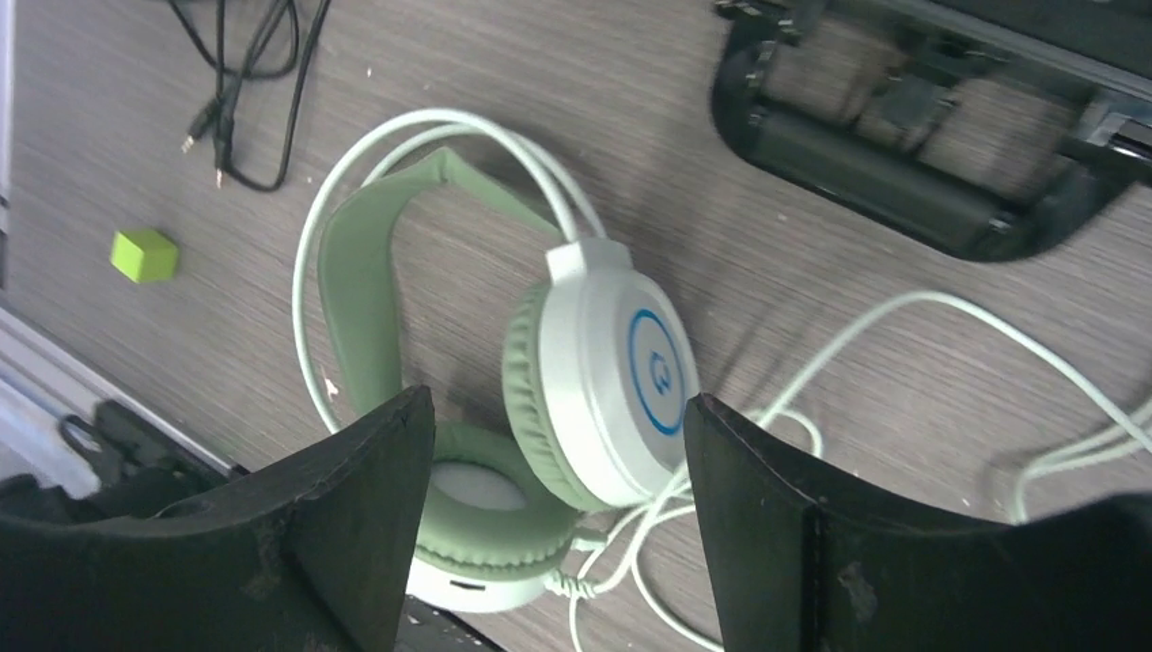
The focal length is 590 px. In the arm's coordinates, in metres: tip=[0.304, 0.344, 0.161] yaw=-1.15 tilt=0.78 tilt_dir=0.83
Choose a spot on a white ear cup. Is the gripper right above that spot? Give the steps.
White ear cup: pixel (617, 363)
Spot straight below the gripper: (623, 355)
Offset right in the image ≈ -0.002 m
Offset up in the image ≈ -0.001 m
Image right, in the arm's axes = (cos(yaw), sin(yaw)) = (cos(-1.15), sin(-1.15)) = (0.408, -0.913)
Image up, in the arm's axes = (-sin(yaw), cos(yaw)) = (0.913, 0.408)
Move = offset right · image right + offset up · image up = -0.002 · (0.408, -0.913) + (-0.001) · (0.913, 0.408) = (-0.002, 0.001) m
Goal = tip + move = (0.304, 0.344) + (-0.002, 0.001) = (0.302, 0.345) m
Length of the move = √((-0.002)² + 0.001²) = 0.002 m
Lined up (within 0.02 m)? 0.002 < 0.02, so yes
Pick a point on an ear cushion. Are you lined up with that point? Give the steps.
Ear cushion: pixel (530, 421)
Spot straight below the gripper: (623, 355)
Offset right in the image ≈ -0.030 m
Offset up in the image ≈ -0.024 m
Image right, in the arm's axes = (cos(yaw), sin(yaw)) = (cos(-1.15), sin(-1.15)) = (0.408, -0.913)
Image up, in the arm's axes = (-sin(yaw), cos(yaw)) = (0.913, 0.408)
Move = offset right · image right + offset up · image up = -0.030 · (0.408, -0.913) + (-0.024) · (0.913, 0.408) = (-0.034, 0.018) m
Goal = tip + move = (0.304, 0.344) + (-0.034, 0.018) = (0.270, 0.362) m
Length of the move = √((-0.034)² + 0.018²) = 0.038 m
Lined up (within 0.02 m)? 0.038 ≥ 0.02, so no
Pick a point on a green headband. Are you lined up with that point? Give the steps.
Green headband: pixel (353, 257)
Spot straight below the gripper: (623, 355)
Offset right in the image ≈ -0.156 m
Offset up in the image ≈ 0.030 m
Image right, in the arm's axes = (cos(yaw), sin(yaw)) = (cos(-1.15), sin(-1.15)) = (0.408, -0.913)
Image up, in the arm's axes = (-sin(yaw), cos(yaw)) = (0.913, 0.408)
Move = offset right · image right + offset up · image up = -0.156 · (0.408, -0.913) + 0.030 · (0.913, 0.408) = (-0.036, 0.155) m
Goal = tip + move = (0.304, 0.344) + (-0.036, 0.155) = (0.268, 0.499) m
Length of the move = √((-0.036)² + 0.155²) = 0.159 m
Lined up (within 0.02 m)? 0.159 ≥ 0.02, so no
